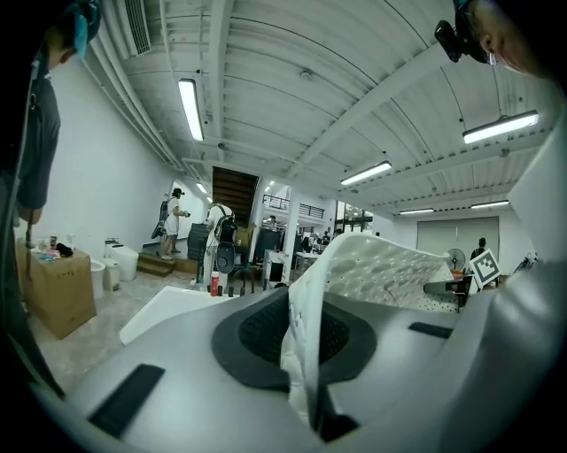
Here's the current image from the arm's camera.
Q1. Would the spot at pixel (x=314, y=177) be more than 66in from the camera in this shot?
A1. yes

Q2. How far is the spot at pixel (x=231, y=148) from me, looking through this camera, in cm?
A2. From the lens, the spot at pixel (x=231, y=148) is about 252.1cm away.

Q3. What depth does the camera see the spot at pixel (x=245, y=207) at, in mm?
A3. Measured from the camera, the spot at pixel (x=245, y=207) is 4242mm away.

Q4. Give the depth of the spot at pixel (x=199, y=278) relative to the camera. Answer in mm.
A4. The spot at pixel (x=199, y=278) is at a depth of 2261mm.

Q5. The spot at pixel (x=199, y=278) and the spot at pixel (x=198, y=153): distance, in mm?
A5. From the spot at pixel (x=199, y=278) to the spot at pixel (x=198, y=153) it is 2677mm.

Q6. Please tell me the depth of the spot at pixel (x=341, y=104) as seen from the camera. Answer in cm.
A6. The estimated depth of the spot at pixel (x=341, y=104) from the camera is 125.8cm.

